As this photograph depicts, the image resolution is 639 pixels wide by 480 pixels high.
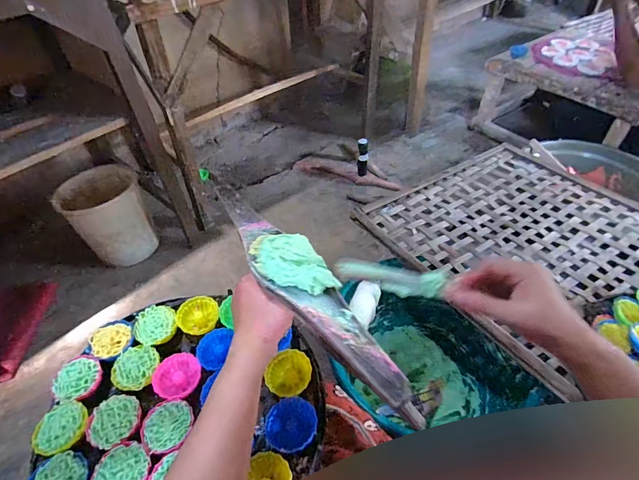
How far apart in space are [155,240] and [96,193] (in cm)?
22.4

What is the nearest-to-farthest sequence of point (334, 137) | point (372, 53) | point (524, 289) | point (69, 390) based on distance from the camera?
point (524, 289) → point (69, 390) → point (372, 53) → point (334, 137)

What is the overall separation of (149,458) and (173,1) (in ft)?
2.899

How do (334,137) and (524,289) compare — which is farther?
(334,137)

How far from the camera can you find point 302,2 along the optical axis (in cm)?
166.2

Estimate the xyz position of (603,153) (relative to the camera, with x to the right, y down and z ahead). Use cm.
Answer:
(93.3, -28.4, 121.7)

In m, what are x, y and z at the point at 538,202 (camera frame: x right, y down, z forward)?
(0.565, -0.096, 0.955)

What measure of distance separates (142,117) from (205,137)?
817 mm

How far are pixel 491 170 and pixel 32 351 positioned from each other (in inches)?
53.09

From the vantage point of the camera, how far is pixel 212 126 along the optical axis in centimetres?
172.7

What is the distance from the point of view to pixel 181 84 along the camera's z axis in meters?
0.963

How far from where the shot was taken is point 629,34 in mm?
1081

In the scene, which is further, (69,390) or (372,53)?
(372,53)

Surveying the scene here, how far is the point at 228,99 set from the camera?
163.3cm

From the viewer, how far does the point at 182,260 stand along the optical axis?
120.4cm

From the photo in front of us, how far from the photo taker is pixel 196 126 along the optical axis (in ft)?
5.490

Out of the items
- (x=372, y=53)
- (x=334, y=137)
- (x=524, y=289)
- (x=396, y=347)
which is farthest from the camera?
(x=334, y=137)

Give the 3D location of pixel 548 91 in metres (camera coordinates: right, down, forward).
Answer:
(0.828, -0.534, 1.338)

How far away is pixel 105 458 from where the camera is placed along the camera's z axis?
0.423m

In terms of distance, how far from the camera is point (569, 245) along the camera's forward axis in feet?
2.806

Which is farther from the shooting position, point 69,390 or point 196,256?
point 196,256

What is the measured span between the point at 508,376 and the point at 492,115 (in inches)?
47.04

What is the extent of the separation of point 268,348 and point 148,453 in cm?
22.2
